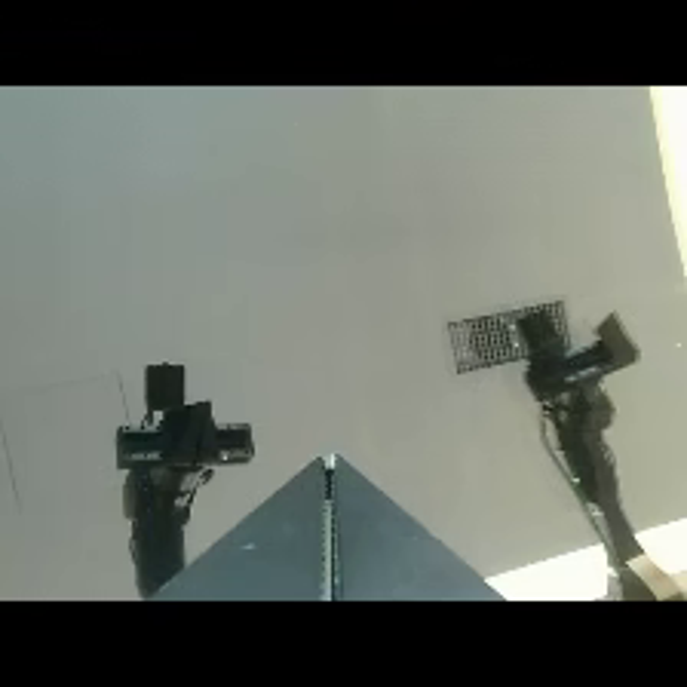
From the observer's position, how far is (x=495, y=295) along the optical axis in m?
0.509

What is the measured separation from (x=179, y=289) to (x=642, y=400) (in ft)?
1.137

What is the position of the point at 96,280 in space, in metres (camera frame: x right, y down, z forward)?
(-0.135, -0.045, 0.444)

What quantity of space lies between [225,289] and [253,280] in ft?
0.061

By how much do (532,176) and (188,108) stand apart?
241 millimetres

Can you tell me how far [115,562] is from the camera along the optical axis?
1.430ft

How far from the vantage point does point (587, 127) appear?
1.747 ft

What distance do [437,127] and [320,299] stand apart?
0.148 meters

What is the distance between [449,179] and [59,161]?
254 mm

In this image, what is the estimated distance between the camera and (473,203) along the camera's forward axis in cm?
51.0

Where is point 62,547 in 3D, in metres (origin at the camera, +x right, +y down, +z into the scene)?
(-0.151, 0.112, 0.431)

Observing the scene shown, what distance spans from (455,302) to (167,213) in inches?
7.83

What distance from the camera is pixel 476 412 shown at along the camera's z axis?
0.503 metres

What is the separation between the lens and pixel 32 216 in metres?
0.438

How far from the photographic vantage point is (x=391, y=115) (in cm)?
49.9

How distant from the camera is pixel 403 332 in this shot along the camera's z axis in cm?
48.9

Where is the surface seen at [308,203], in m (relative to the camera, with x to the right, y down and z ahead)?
(-0.008, -0.099, 0.482)

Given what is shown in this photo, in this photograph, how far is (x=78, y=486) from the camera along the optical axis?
0.435m
